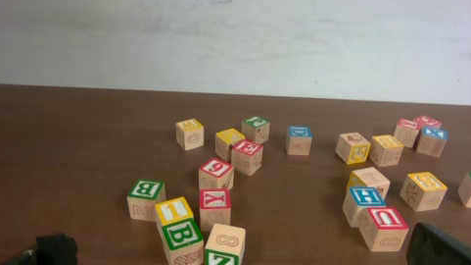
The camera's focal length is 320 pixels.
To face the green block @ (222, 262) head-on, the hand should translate 8 mm left and 143 mm down.
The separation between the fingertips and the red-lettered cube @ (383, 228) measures 251 mm.
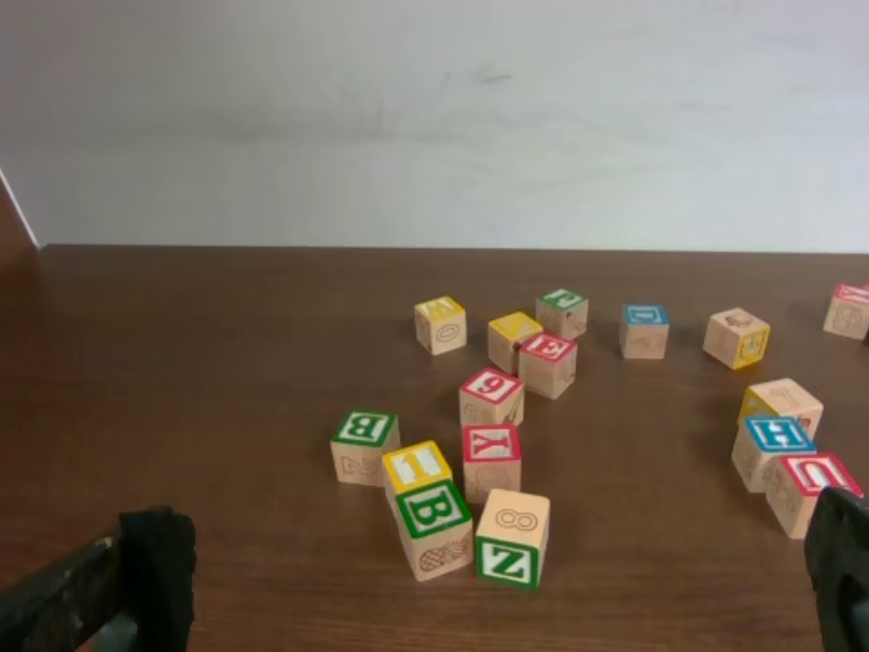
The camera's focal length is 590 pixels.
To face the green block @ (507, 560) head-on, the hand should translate 12 mm right and 142 mm down.
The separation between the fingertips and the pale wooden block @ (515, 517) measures 187 mm.
